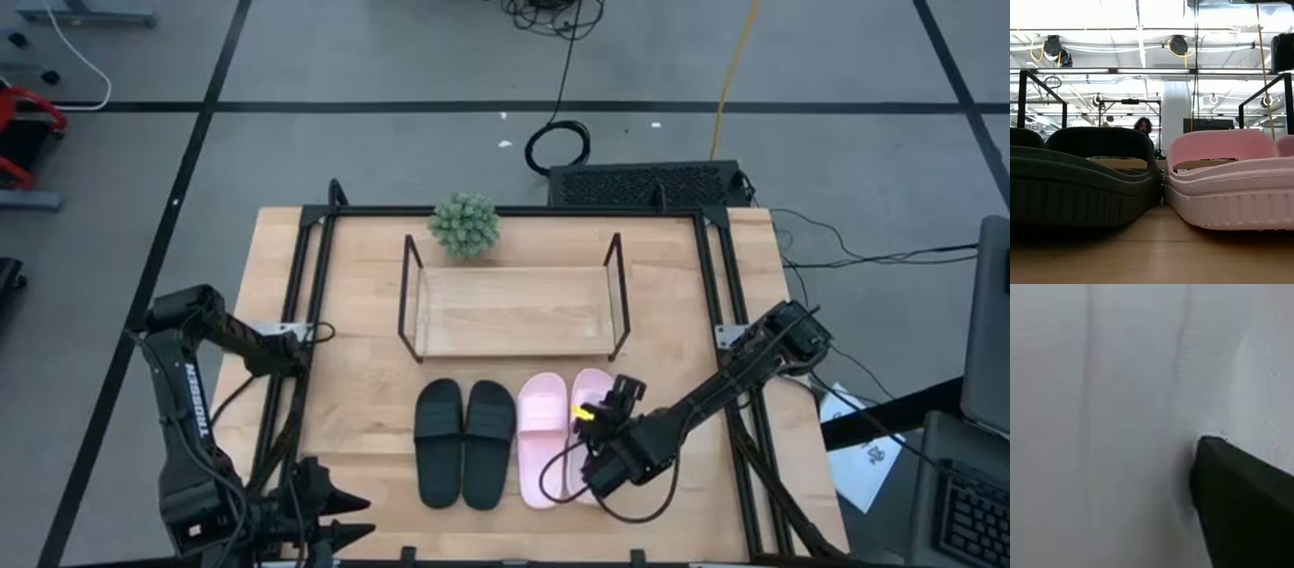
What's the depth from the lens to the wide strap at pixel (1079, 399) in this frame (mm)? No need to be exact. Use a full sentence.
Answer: Along the camera's viewing axis, the wide strap at pixel (1079, 399) is 87 mm out.
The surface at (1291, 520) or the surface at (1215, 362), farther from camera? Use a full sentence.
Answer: Of the surface at (1291, 520) and the surface at (1215, 362), the one farther from the camera is the surface at (1215, 362).
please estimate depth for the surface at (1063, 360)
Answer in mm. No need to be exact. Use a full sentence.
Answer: The image puts the surface at (1063, 360) at a depth of 84 mm.
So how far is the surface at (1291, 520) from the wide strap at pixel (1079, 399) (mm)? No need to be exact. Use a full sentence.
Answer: The segment joining the surface at (1291, 520) and the wide strap at pixel (1079, 399) has a length of 33 mm.
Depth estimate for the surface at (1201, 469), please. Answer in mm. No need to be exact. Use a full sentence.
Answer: Relative to the camera, the surface at (1201, 469) sits at a depth of 105 mm.
